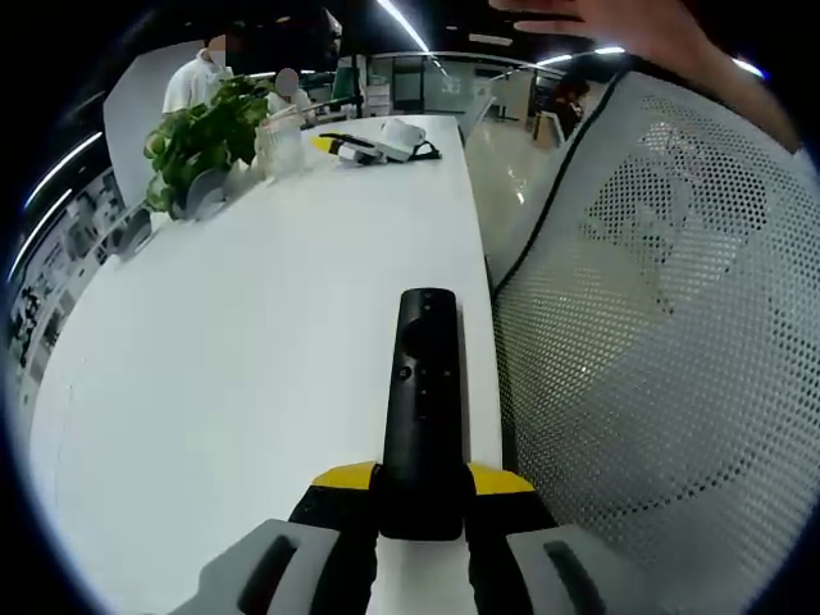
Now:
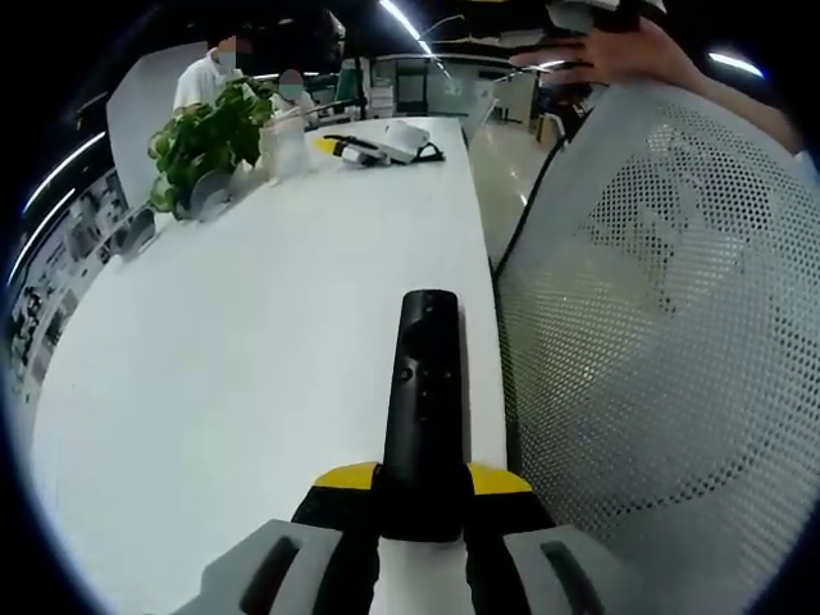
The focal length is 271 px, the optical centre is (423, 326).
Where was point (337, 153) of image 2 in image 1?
[333, 151]
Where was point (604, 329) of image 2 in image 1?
[600, 329]
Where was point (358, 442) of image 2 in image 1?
[355, 441]
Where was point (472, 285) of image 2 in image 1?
[468, 283]
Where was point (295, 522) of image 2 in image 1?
[293, 521]
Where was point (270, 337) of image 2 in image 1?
[268, 337]
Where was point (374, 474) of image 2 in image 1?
[373, 474]
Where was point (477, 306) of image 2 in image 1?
[473, 305]
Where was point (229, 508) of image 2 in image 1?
[229, 508]
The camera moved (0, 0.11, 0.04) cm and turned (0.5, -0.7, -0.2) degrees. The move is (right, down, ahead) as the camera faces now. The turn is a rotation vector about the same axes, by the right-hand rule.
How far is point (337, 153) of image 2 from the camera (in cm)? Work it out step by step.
Match in image 1: (333, 151)
Lens distortion: too large to triangulate
Depth by eye ≈ 38.2 cm
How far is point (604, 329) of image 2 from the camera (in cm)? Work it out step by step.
Match in image 1: (600, 329)
Lens distortion: too large to triangulate
Depth by eye ≈ 12.0 cm
